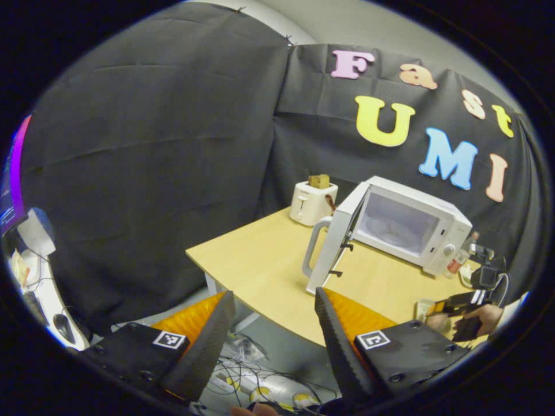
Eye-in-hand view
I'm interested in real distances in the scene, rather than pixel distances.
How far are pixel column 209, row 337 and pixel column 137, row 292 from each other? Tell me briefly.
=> Roughly 108.2 cm.
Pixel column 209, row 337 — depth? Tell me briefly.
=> 7.4 cm, roughly.
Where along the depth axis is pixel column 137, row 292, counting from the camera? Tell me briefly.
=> Roughly 71.1 cm.
